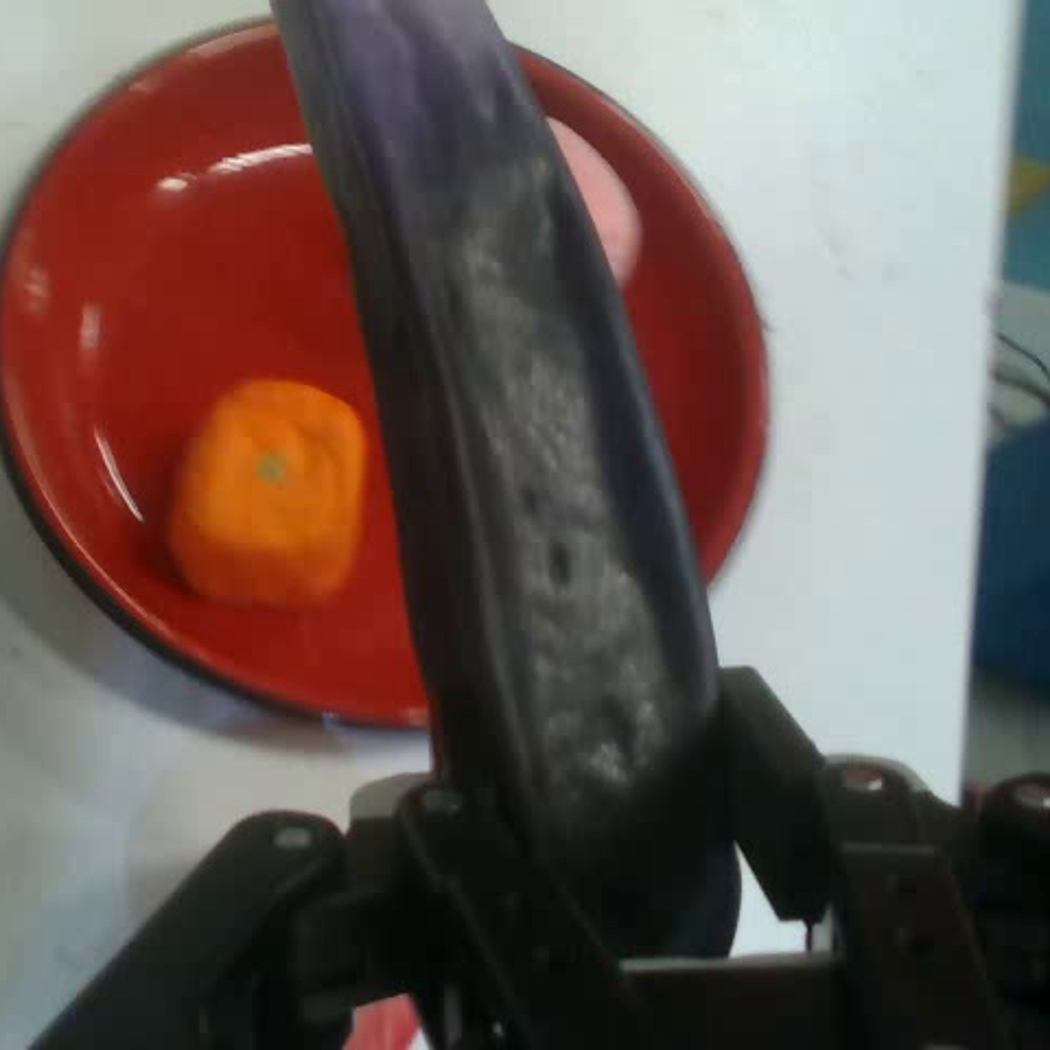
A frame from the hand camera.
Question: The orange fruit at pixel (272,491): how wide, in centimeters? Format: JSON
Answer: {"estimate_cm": 5.3}

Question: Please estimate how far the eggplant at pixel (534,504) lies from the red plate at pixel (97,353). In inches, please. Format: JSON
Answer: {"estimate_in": 10.6}

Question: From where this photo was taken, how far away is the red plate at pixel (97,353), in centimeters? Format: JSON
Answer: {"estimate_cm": 40.9}

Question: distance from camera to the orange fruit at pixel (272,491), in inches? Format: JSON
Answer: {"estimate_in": 14.2}

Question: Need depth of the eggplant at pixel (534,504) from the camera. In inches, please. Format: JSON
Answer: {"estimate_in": 6.5}

